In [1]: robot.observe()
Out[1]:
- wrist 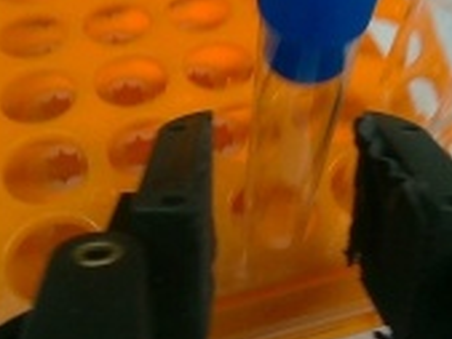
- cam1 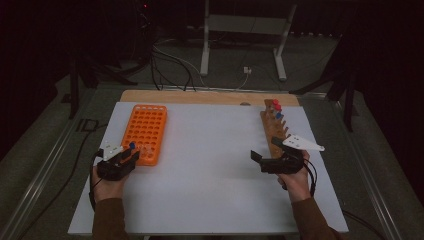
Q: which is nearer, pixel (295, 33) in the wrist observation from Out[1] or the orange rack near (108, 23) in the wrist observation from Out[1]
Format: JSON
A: {"result": "pixel (295, 33) in the wrist observation from Out[1]"}
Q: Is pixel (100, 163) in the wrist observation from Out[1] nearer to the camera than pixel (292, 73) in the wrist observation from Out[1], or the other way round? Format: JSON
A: {"result": "pixel (292, 73) in the wrist observation from Out[1]"}
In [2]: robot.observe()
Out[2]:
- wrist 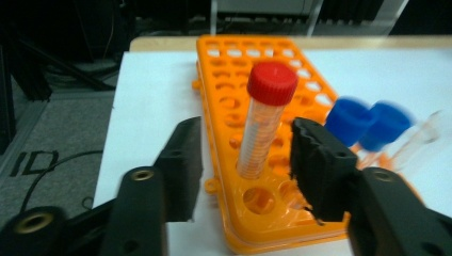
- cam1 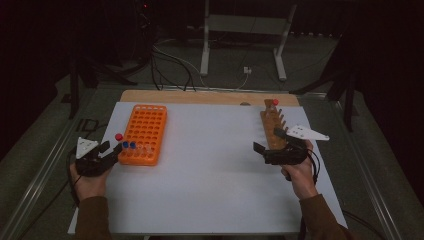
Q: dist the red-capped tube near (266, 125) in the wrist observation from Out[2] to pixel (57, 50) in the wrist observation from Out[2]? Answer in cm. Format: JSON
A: {"result_cm": 137.7}
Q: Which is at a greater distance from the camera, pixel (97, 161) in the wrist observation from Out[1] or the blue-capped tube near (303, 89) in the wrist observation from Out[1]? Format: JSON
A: {"result": "pixel (97, 161) in the wrist observation from Out[1]"}
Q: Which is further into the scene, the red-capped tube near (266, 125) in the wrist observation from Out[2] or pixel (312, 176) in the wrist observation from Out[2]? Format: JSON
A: {"result": "red-capped tube near (266, 125) in the wrist observation from Out[2]"}
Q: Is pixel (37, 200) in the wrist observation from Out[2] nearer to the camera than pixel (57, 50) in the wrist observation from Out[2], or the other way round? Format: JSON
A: {"result": "pixel (37, 200) in the wrist observation from Out[2]"}
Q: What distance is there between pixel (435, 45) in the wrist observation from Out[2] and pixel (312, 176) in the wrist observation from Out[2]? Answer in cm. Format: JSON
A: {"result_cm": 65.4}
